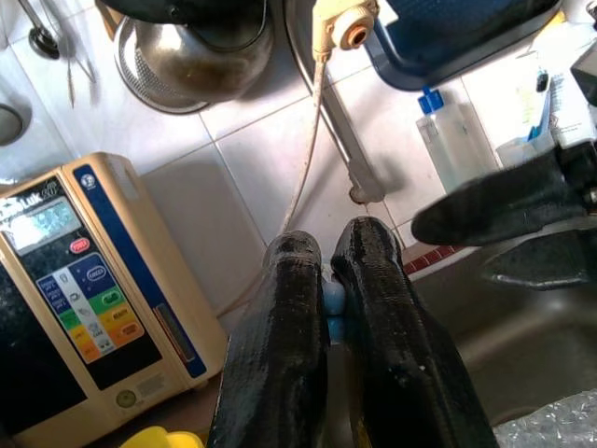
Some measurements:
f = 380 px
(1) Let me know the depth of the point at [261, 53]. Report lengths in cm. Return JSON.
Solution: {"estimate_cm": 47.7}
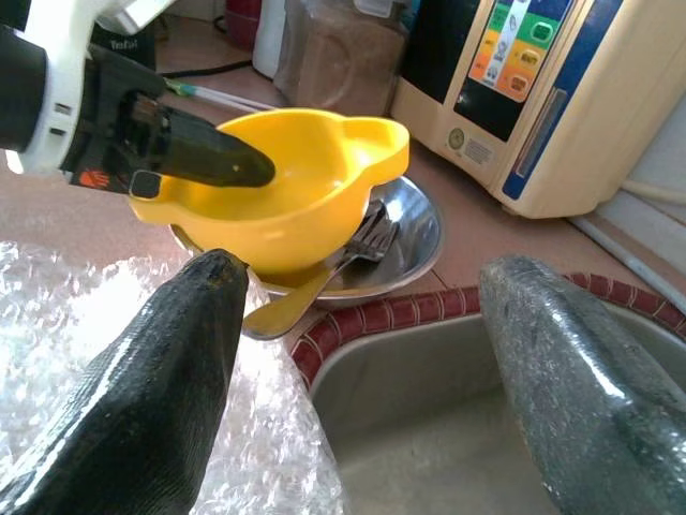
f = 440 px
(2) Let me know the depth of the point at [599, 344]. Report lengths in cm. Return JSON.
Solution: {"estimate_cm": 6.3}
